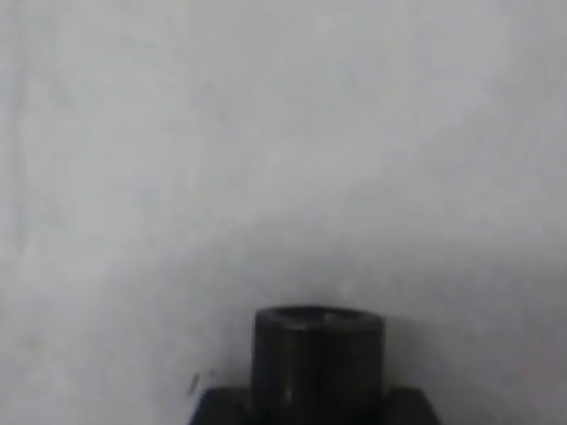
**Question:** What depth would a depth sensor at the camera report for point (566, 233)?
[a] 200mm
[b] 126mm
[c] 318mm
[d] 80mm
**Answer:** b

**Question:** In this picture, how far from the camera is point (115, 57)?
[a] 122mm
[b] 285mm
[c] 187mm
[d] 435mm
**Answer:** a

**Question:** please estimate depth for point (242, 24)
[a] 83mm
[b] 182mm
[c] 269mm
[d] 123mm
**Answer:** d

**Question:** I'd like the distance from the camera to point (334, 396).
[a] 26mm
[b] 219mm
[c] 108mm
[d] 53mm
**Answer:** c

